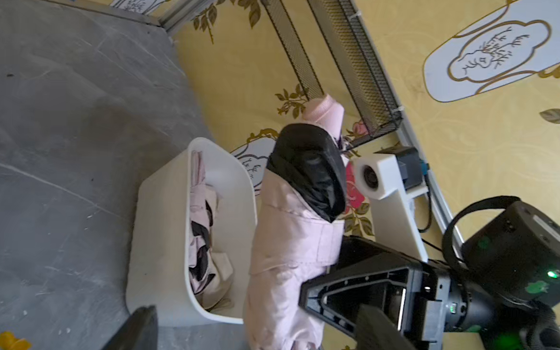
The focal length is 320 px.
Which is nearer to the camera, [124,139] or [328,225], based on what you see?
[328,225]

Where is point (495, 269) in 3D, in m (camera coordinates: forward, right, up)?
(0.275, 0.167, -0.067)

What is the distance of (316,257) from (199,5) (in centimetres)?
74.1

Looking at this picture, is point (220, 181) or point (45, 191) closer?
point (45, 191)

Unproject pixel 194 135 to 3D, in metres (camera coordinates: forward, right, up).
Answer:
(0.719, -0.197, 0.086)

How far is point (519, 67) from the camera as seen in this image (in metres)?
0.618

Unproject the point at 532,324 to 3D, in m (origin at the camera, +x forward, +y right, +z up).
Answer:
(0.291, 0.202, -0.111)

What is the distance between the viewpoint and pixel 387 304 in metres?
0.244

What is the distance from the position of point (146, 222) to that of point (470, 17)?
67.4 centimetres

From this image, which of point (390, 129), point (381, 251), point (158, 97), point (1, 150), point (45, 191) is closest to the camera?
point (381, 251)

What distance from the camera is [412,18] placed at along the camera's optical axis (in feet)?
2.136

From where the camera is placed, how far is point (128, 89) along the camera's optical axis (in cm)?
57.9

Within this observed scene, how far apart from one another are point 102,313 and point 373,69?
1.984 feet

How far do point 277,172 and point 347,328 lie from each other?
0.376 ft

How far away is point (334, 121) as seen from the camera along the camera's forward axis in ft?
0.738

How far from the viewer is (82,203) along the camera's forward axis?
1.413 ft

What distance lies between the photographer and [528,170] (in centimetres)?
65.5

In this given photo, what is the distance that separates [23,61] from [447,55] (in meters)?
0.736

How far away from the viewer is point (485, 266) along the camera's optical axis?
11.07 inches

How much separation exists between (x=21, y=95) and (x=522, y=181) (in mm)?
862

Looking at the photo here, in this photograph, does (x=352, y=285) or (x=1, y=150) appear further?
(x=1, y=150)

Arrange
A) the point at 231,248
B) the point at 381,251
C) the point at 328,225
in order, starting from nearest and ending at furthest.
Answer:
1. the point at 328,225
2. the point at 381,251
3. the point at 231,248

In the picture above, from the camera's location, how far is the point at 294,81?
0.750m
